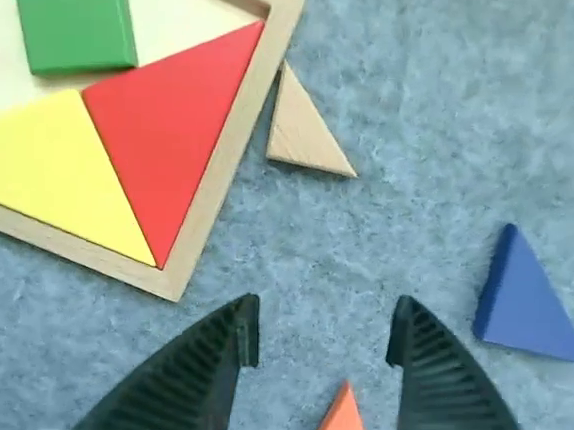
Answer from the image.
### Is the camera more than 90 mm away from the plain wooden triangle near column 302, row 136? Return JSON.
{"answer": true}

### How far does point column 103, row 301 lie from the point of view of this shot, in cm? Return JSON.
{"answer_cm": 17.4}

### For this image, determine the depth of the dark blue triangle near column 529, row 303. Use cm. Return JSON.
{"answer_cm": 17.3}

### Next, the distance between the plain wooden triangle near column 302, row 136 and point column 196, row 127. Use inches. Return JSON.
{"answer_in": 1.5}

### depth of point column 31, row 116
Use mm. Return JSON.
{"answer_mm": 156}

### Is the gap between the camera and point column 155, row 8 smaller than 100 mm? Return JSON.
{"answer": false}

